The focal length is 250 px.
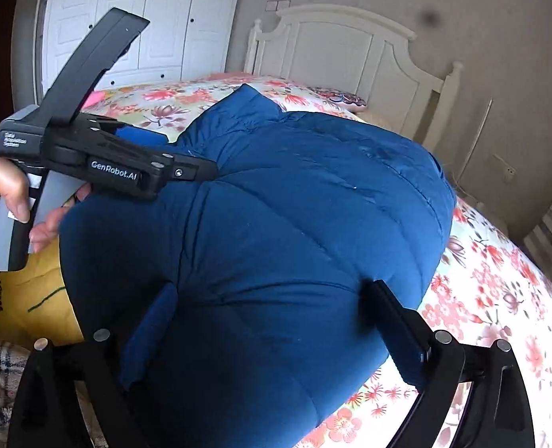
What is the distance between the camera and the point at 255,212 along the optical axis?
5.21 inches

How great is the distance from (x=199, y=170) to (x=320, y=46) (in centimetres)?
150.7

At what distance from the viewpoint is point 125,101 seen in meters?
0.387

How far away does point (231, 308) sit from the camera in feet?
0.325

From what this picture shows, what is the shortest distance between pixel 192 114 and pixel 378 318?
388mm

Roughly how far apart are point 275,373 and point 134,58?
2.140 metres

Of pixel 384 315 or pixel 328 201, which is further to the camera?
pixel 328 201

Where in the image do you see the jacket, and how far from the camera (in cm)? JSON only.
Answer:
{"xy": [269, 216], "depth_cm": 13.0}

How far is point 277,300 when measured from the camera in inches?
3.97

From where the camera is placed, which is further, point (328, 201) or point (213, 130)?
point (213, 130)

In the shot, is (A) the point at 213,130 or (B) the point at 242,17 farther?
(B) the point at 242,17

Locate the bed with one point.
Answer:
(487, 296)

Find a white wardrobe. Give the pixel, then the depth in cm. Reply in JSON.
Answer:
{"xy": [167, 24], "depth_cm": 130.8}

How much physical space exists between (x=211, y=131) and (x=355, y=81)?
1.289 meters

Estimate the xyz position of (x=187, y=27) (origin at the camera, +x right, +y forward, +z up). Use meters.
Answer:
(-0.715, 1.429, 1.609)

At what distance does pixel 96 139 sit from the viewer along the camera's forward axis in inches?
4.14

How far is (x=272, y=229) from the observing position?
12.5 centimetres

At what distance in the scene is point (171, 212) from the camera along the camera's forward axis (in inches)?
5.20

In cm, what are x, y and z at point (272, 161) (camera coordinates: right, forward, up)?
(-0.2, 16.8, 4.3)

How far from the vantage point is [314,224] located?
0.416 feet
